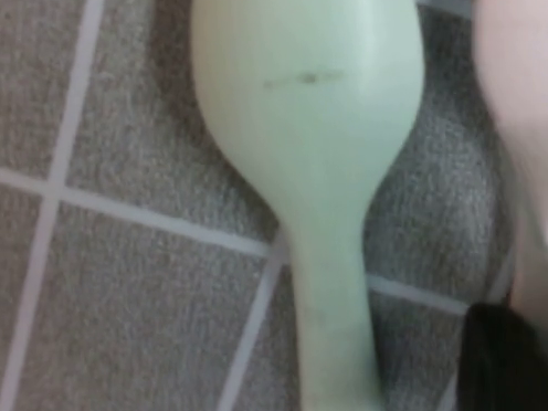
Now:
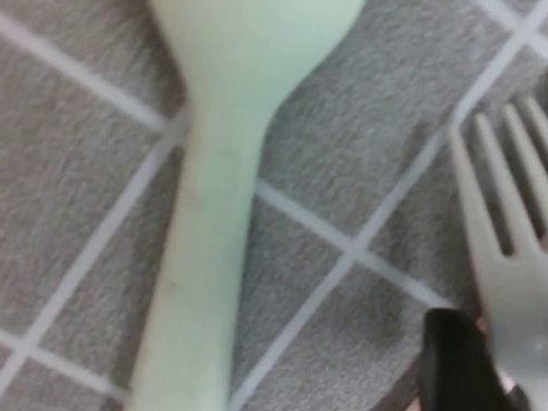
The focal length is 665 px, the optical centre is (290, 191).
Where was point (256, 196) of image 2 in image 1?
[371, 292]
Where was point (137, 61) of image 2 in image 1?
[227, 202]
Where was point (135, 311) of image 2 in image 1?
out of view
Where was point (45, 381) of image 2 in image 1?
out of view
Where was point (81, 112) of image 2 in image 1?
[191, 260]
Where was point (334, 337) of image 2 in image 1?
hidden
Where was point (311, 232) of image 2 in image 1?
[436, 311]
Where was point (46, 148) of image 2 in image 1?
[171, 299]
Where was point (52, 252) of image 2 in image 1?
[201, 387]
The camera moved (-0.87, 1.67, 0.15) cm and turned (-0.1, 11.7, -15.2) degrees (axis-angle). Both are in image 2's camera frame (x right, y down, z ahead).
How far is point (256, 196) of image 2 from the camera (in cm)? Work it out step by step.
Same point in image 1: (371, 292)
Lens distortion: small
With the camera's turn undone = (371, 292) rotated by (0.1, -11.7, 15.2) degrees = (207, 291)
Disparity in y = 291 − 196 = 95 px
Pixels from centre = 291 − 191 = 100 px
Depth = (focal length × move down − pixels from centre × move ahead) ÷ disparity = (665 × 1.67 − 100 × 0.15) ÷ 95 = (1110.55 − 15) ÷ 95 = 1095.55 ÷ 95 = 11.5 cm
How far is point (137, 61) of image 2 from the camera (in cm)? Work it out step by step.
Same point in image 1: (227, 202)
Lens distortion: small
With the camera's turn undone = (227, 202) rotated by (0.1, -11.7, 15.2) degrees = (86, 165)
Disparity in y = 165 − 61 = 104 px
Pixels from centre = 165 − 191 = -26 px
Depth = (focal length × move down − pixels from centre × move ahead) ÷ disparity = (665 × 1.67 − (-26) × 0.15) ÷ 104 = (1110.55 − (-3.9)) ÷ 104 = 1114.45 ÷ 104 = 10.7 cm
